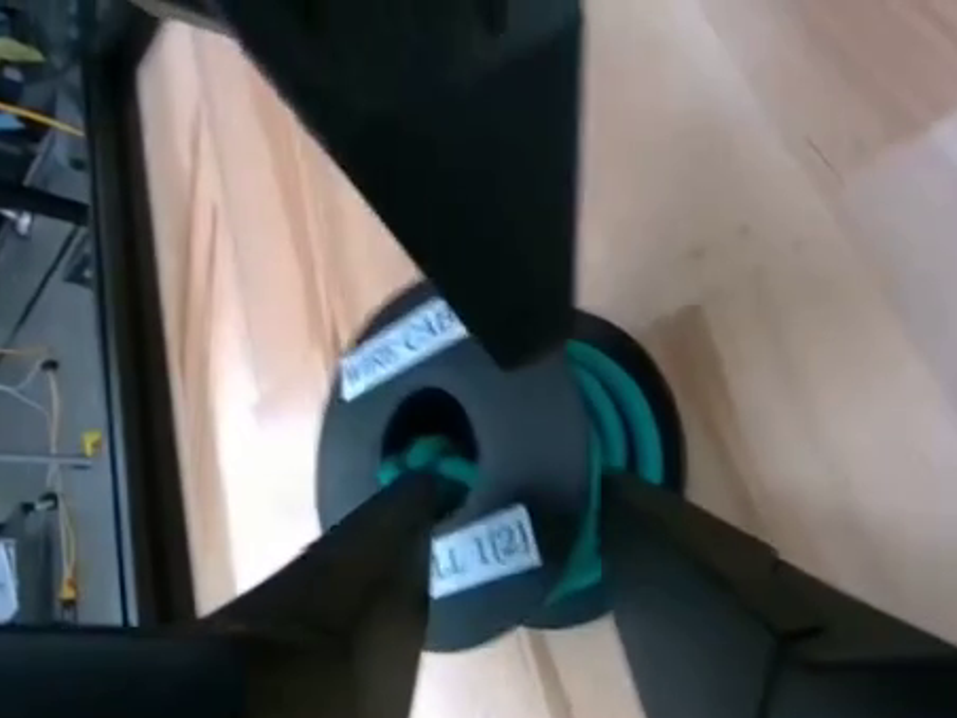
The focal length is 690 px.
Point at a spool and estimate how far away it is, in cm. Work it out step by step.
Location: (424, 392)
Edges: (440, 312), (472, 647)
Span in the image = √((472 - 440)² + (647 - 312)²) = 337 px
Physical span ≈ 5.7 cm
Depth = focal length × physical span / span in the image = 690 × 5.7 / 337 = 11.7 cm
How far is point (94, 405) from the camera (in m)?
2.630
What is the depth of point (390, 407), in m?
0.127
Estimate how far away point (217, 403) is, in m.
0.252
